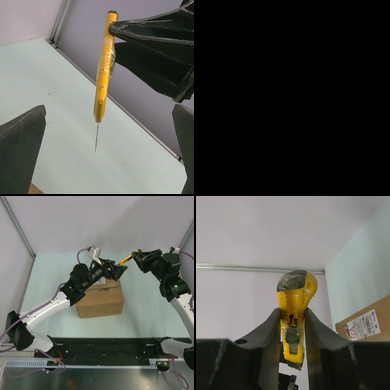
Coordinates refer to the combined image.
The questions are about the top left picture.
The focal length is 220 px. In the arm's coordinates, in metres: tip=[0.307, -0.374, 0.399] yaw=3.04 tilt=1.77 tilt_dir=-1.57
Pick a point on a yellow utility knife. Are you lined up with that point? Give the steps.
Yellow utility knife: at (104, 73)
Going straight down, the gripper lands at: (107, 105)
Gap right in the image ≈ -0.006 m
Gap up in the image ≈ 0.022 m
Image right, in the arm's axes = (cos(yaw), sin(yaw)) = (cos(3.04), sin(3.04)) = (-0.995, 0.101)
Image up, in the arm's axes = (-sin(yaw), cos(yaw)) = (-0.101, -0.995)
Move = gap right · image right + gap up · image up = -0.006 · (-0.995, 0.101) + 0.022 · (-0.101, -0.995) = (0.004, -0.022) m
New position = tip + move = (0.307, -0.374) + (0.004, -0.022) = (0.311, -0.396) m
Distance to move = √(0.004² + (-0.022)²) = 0.022 m
Lined up (within 0.02 m)? 0.022 ≥ 0.02, so no
